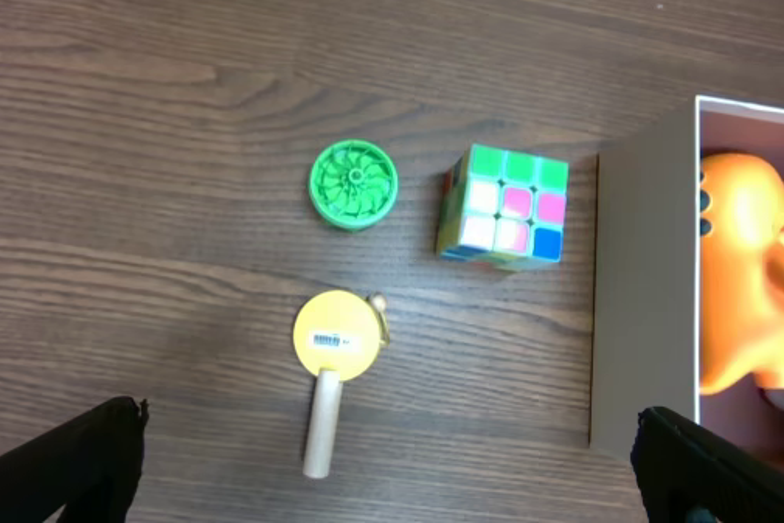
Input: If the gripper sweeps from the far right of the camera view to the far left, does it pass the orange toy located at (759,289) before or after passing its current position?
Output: Before
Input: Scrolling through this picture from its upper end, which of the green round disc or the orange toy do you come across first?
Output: The green round disc
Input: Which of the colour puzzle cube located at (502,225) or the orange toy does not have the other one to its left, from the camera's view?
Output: The colour puzzle cube
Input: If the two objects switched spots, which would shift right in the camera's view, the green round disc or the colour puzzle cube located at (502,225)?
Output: The green round disc
